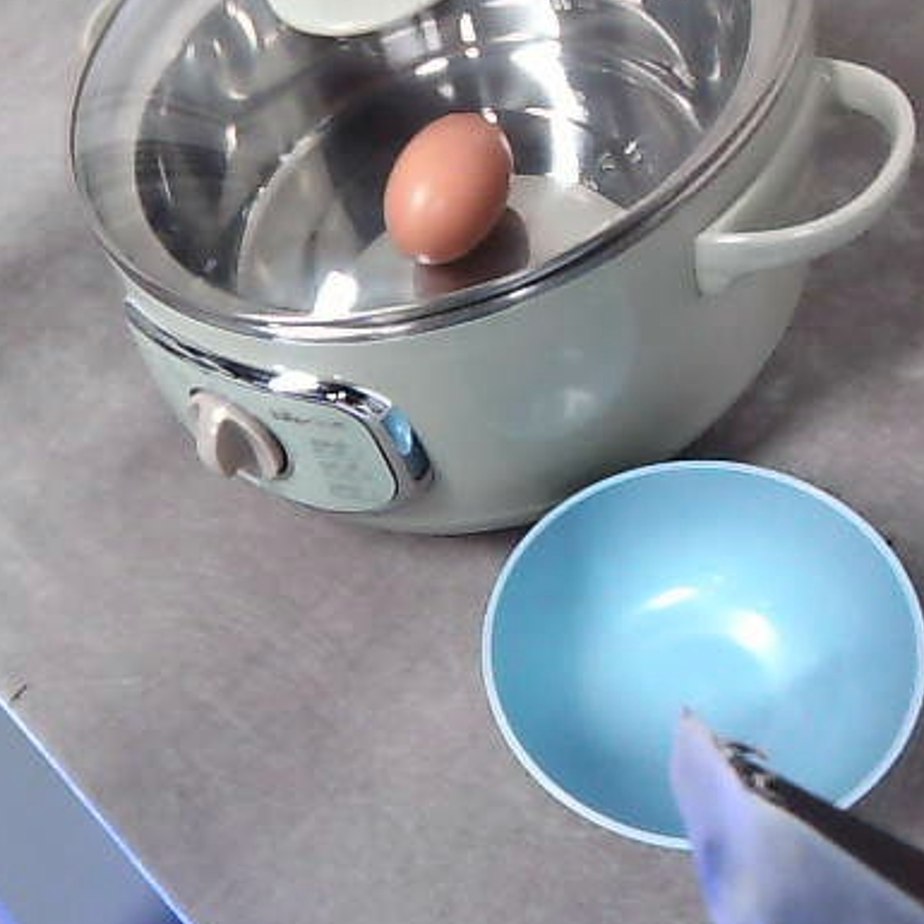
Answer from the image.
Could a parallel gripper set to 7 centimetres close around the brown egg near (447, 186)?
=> yes
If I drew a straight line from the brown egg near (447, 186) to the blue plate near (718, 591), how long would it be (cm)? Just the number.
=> 16.7
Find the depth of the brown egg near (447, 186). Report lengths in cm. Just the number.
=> 38.0
